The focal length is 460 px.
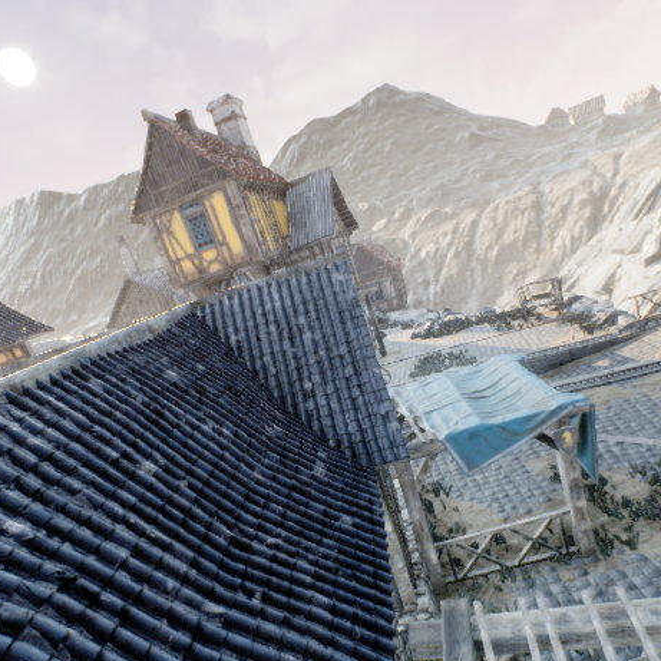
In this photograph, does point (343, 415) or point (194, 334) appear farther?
point (194, 334)

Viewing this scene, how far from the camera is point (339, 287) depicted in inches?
325

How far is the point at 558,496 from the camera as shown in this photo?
9793 mm

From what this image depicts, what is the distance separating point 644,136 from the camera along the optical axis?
75.7 metres

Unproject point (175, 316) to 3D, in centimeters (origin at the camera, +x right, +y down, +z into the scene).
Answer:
(-264, -21, 787)

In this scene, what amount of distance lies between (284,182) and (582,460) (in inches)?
725

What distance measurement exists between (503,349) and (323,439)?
51.0 feet

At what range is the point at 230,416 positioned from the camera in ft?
19.2

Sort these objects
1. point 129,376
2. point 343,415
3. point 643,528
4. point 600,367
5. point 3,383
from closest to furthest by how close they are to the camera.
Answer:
point 3,383 → point 129,376 → point 343,415 → point 643,528 → point 600,367

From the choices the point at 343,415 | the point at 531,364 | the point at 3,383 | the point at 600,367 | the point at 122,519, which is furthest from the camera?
the point at 531,364

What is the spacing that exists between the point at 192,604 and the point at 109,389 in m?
2.56

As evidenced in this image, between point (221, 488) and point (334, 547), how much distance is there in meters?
1.29

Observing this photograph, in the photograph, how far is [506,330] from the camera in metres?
22.9

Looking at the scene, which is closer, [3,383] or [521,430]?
[3,383]

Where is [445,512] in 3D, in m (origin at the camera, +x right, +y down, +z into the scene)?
(2.72, 4.34, 10.48)

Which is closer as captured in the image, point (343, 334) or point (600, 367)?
point (343, 334)

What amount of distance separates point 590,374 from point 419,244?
63.9 metres

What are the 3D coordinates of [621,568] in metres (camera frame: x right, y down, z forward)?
(5.00, 4.10, 7.51)

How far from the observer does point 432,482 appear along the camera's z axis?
11.9m

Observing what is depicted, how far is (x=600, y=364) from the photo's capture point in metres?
16.6

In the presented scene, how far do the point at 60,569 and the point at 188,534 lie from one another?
3.75 ft

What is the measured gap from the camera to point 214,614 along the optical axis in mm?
3065

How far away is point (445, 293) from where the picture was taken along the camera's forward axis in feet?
207
